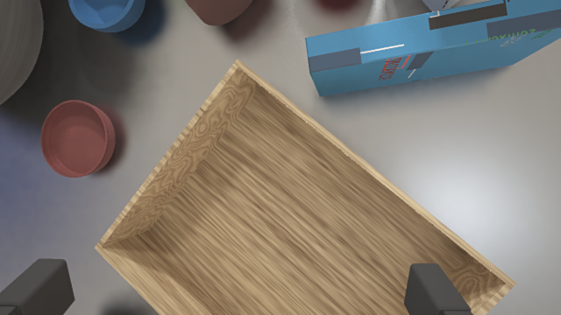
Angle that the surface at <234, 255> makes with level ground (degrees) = 0°
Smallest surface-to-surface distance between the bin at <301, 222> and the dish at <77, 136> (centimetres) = 6 cm
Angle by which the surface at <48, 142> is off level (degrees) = 79°
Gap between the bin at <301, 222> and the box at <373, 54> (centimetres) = 2 cm
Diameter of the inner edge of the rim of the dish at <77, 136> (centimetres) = 7 cm
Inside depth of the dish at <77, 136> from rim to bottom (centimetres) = 1 cm
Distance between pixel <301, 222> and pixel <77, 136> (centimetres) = 22 cm
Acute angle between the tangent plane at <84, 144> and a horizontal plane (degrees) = 0°
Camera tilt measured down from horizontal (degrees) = 78°
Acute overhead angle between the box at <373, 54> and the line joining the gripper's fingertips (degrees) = 8°
